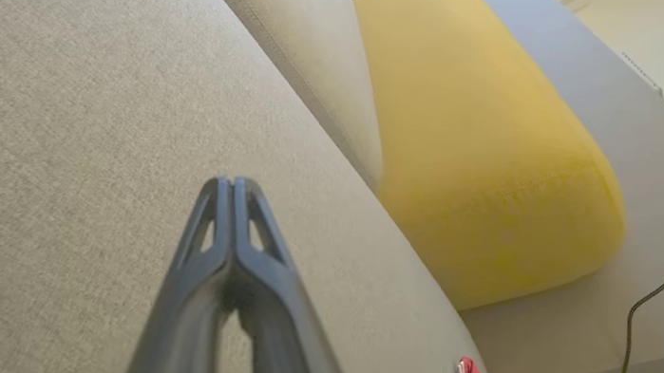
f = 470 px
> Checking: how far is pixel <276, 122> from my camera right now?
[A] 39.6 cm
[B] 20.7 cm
[A]
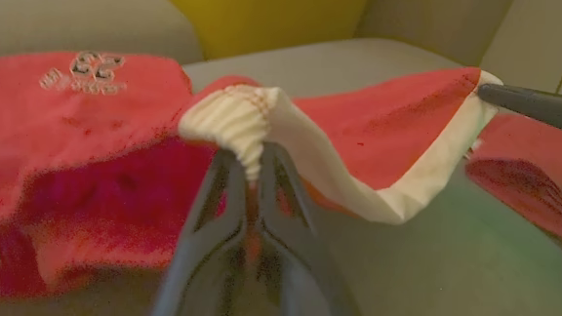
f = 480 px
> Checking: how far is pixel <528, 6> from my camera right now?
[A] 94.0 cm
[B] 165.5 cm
[A]
